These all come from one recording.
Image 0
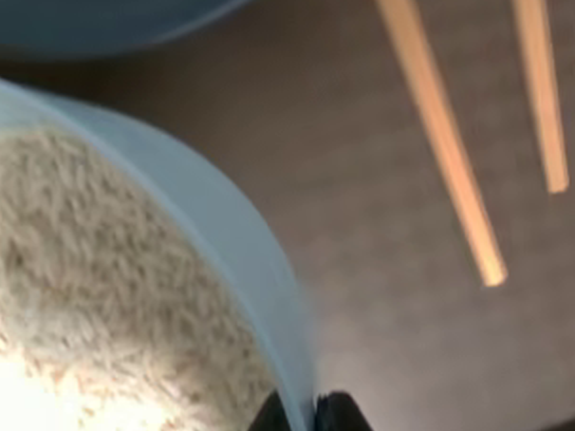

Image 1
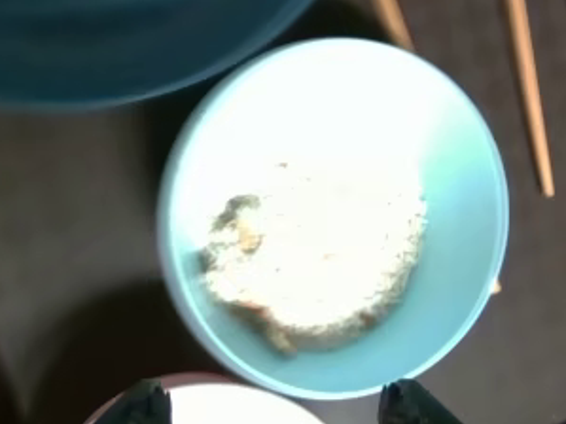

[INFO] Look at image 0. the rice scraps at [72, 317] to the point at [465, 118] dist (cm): 19.7
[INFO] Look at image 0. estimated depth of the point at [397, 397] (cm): 27.2
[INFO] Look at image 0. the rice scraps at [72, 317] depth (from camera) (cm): 12.7
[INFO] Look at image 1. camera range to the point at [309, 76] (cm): 21.4
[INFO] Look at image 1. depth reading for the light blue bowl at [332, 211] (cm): 23.7
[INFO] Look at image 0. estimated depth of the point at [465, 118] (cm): 26.8
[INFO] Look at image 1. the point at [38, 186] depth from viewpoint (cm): 22.3
